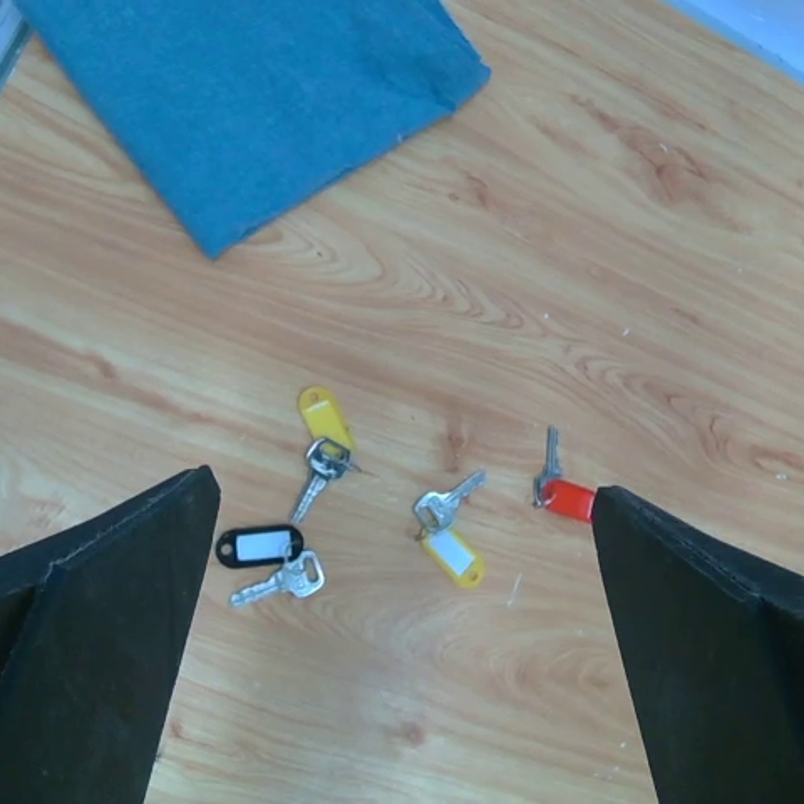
To make the red-tagged key at (566, 498) bump the black key at (243, 545) by a sideways shove, should the shove go rightward or leftward, as the camera sees it? Return JSON.
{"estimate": "leftward"}
Sweeping across the picture rightward, which of the black key at (243, 545) or the yellow tag at (448, 548) gets touched last? Return JSON.
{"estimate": "the yellow tag"}
